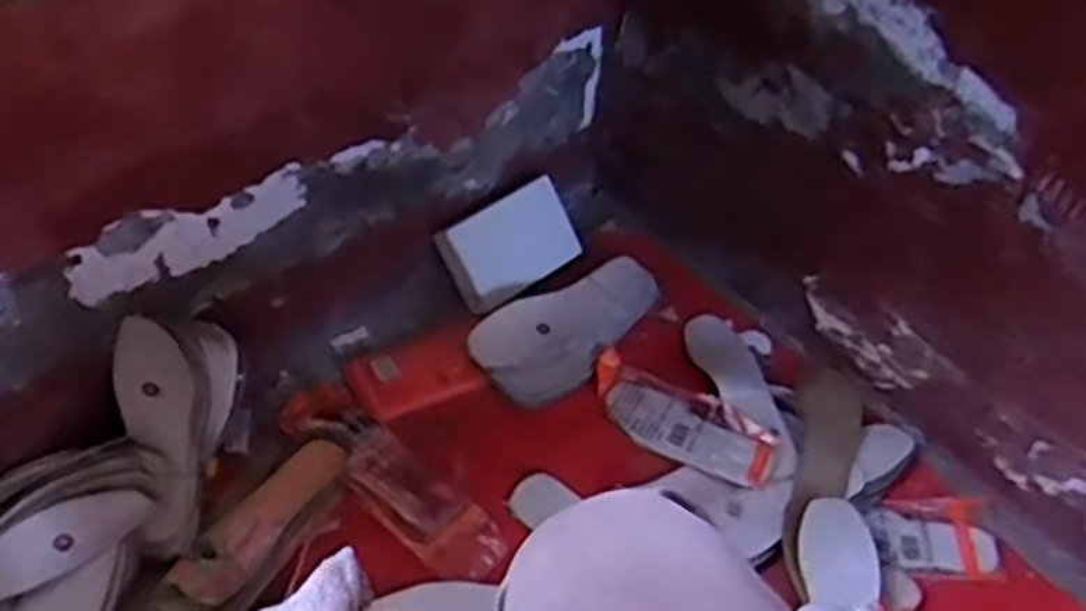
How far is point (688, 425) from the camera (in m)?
1.066
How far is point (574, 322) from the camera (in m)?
1.127
